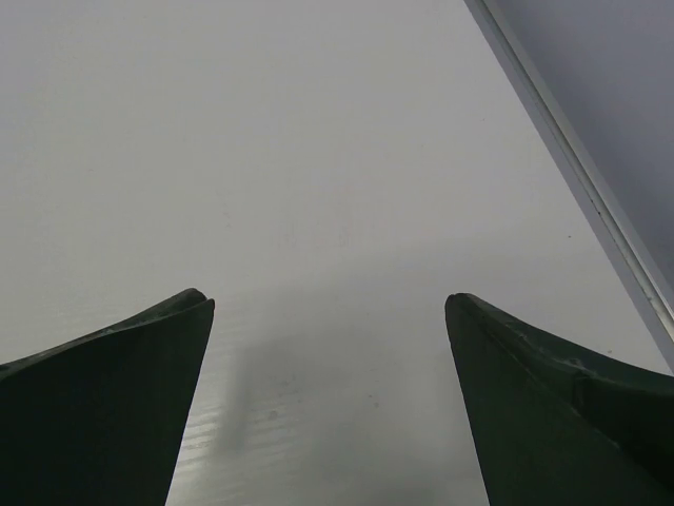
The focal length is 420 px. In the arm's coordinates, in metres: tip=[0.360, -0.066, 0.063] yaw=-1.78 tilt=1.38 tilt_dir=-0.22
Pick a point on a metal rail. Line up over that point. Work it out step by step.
Metal rail: at (590, 200)
Spot straight below the gripper: (321, 349)
Gap right in the picture ≈ 0.178 m
Gap up in the picture ≈ 0.107 m
Picture right, in the arm's axes = (cos(yaw), sin(yaw)) = (cos(-1.78), sin(-1.78)) = (-0.208, -0.978)
Picture up, in the arm's axes = (-sin(yaw), cos(yaw)) = (0.978, -0.208)
Move = gap right * picture right + gap up * picture up = 0.178 * (-0.208, -0.978) + 0.107 * (0.978, -0.208) = (0.068, -0.196) m
Target = tip + move = (0.360, -0.066) + (0.068, -0.196) = (0.428, -0.262) m
Distance to move = sqrt(0.068^2 + (-0.196)^2) = 0.207 m
Lined up to begin with (within 0.02 m)? 0.207 >= 0.02, so no
